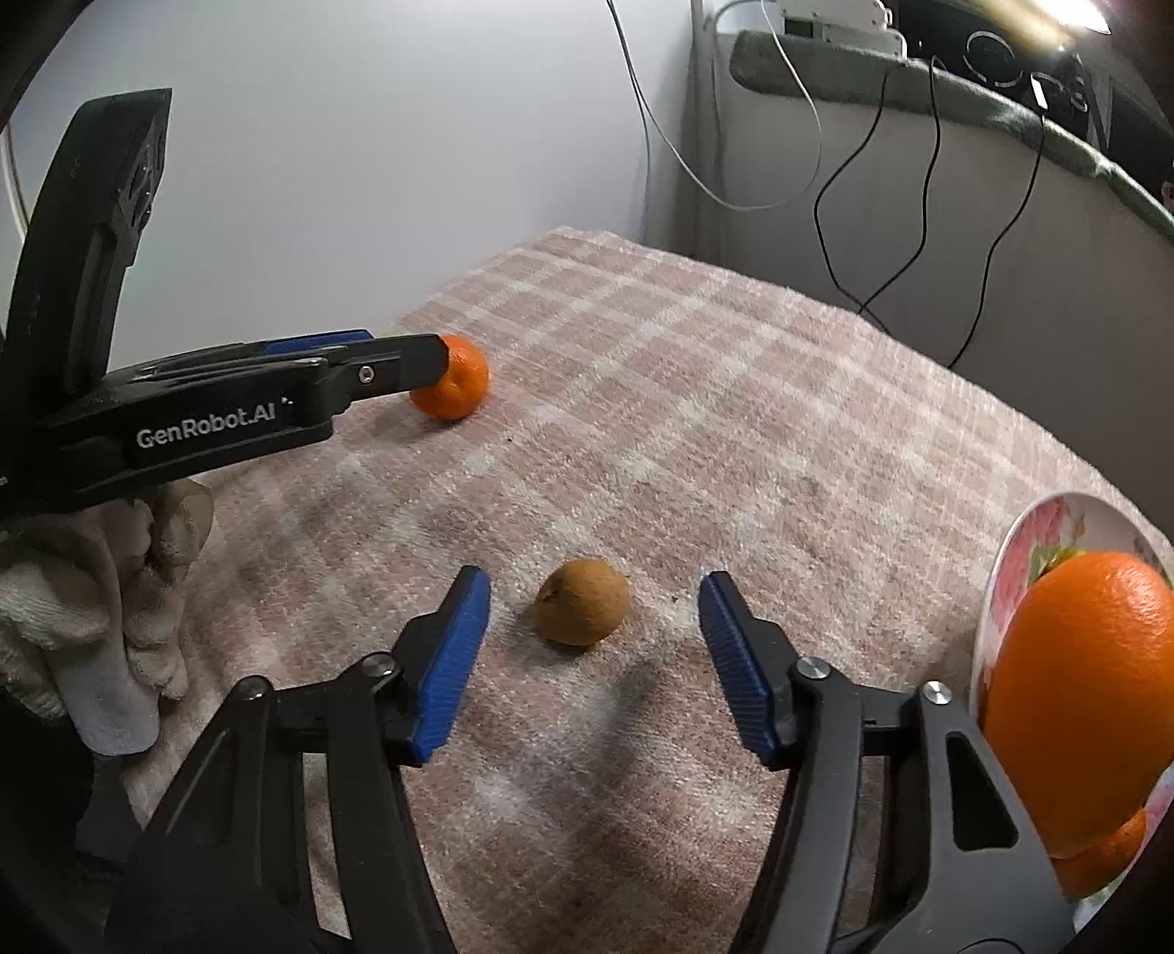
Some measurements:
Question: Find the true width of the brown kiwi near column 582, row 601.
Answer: 2.5 cm

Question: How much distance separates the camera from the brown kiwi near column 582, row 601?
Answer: 12.1 cm

